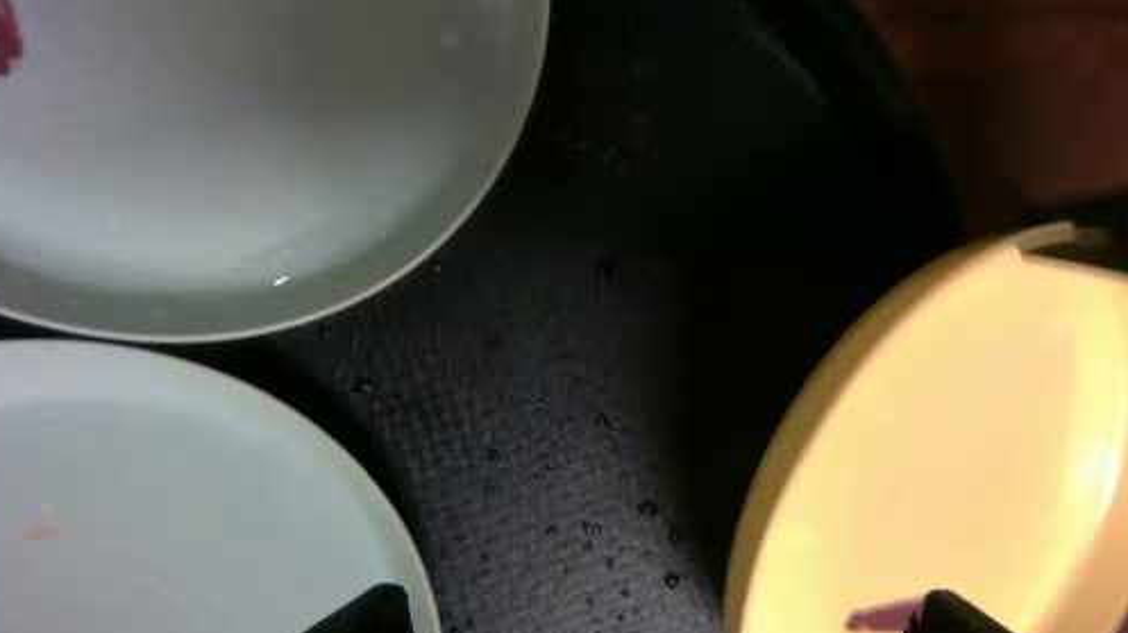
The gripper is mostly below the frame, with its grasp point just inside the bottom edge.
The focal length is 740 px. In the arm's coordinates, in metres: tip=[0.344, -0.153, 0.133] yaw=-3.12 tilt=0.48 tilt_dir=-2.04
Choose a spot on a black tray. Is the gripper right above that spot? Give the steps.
Black tray: pixel (593, 368)
Spot straight below the gripper: (555, 459)
Gap right in the picture ≈ 0.012 m
Gap up in the picture ≈ 0.029 m
Picture right, in the arm's axes = (cos(yaw), sin(yaw)) = (cos(-3.12), sin(-3.12)) = (-1.000, -0.022)
Picture up, in the arm's axes = (-sin(yaw), cos(yaw)) = (0.022, -1.000)
Move = gap right * picture right + gap up * picture up = 0.012 * (-1.000, -0.022) + 0.029 * (0.022, -1.000) = (-0.011, -0.029) m
New position = tip + move = (0.344, -0.153) + (-0.011, -0.029) = (0.333, -0.182) m
Distance to move = sqrt((-0.011)^2 + (-0.029)^2) = 0.031 m
Lined up (within 0.02 m)? 0.031 >= 0.02, so no
